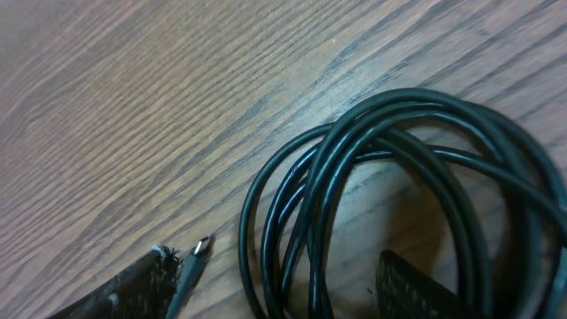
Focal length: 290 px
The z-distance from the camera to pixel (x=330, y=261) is 12.0 cm.
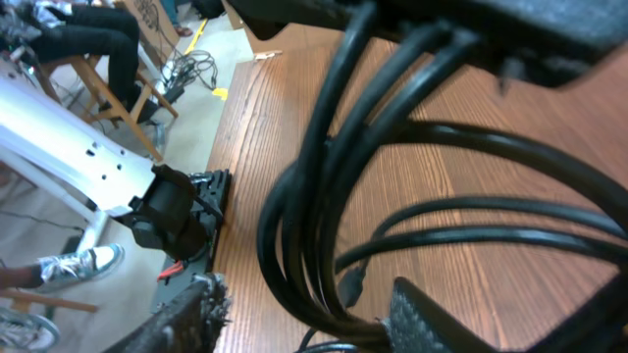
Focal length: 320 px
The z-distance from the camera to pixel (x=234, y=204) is 54.4 cm.
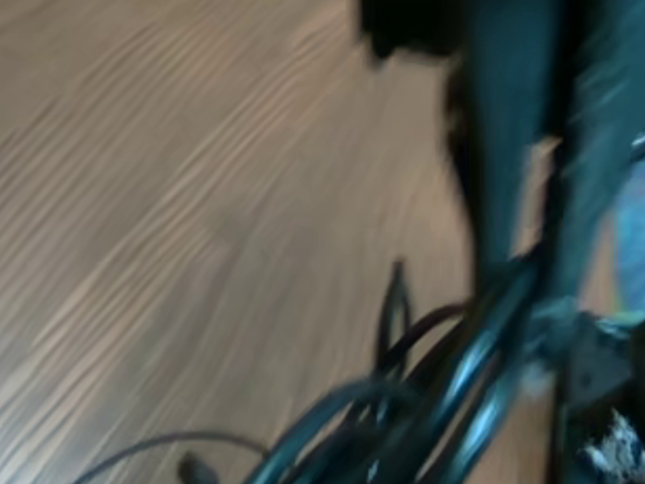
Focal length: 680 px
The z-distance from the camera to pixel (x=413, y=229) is 64.1 cm.
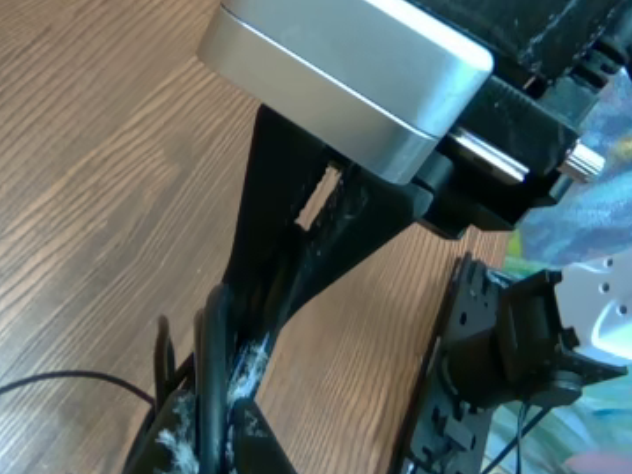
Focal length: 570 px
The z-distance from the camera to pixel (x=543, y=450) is 163.6 cm.
